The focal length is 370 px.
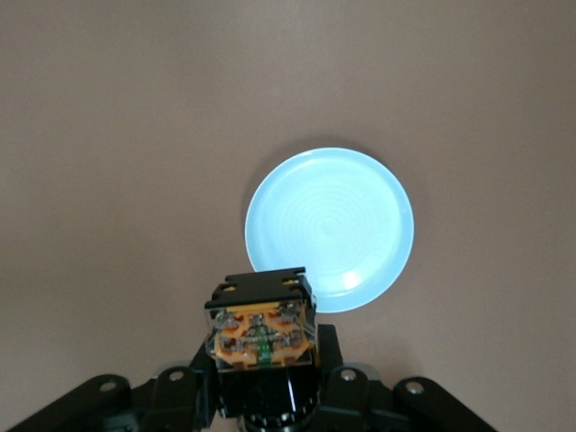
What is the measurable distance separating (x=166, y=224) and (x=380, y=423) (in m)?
0.362

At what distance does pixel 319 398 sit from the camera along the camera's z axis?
0.433 ft

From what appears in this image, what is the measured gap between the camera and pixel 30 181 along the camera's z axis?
411 mm

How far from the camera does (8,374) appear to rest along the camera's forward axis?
45.4 centimetres

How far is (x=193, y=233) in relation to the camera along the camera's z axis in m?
0.426

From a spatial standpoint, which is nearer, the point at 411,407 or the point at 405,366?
the point at 411,407

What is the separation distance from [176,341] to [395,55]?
0.411 metres

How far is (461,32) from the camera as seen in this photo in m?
0.390

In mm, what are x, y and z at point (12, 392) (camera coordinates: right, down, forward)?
(-336, 216, 459)

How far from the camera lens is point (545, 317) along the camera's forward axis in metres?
0.454

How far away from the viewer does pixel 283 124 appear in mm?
405

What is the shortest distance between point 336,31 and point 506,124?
21.4 cm

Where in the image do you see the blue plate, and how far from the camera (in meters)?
(329, 229), 0.425 meters

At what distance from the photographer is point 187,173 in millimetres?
413

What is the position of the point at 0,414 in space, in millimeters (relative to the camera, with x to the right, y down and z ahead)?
(-353, 243, 464)

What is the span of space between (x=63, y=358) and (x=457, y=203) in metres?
0.503

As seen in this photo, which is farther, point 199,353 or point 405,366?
point 405,366

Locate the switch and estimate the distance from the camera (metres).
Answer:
(262, 334), 0.125 metres

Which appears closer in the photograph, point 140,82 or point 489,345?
point 140,82
